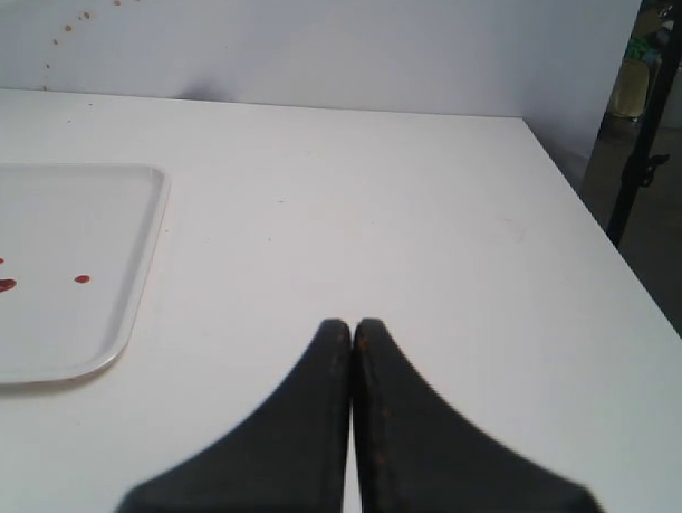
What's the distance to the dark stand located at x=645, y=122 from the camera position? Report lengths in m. I'd estimate 0.735m.
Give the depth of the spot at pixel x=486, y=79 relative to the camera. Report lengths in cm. 67.0cm.
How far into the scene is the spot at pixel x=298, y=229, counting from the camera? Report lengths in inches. It's roughly 18.8in from the lens.
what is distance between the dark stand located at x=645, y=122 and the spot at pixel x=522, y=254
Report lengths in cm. Roughly 40.5cm.
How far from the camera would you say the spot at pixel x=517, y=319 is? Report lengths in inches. I'd say 16.0in.
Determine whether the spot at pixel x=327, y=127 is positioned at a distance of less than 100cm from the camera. Yes.
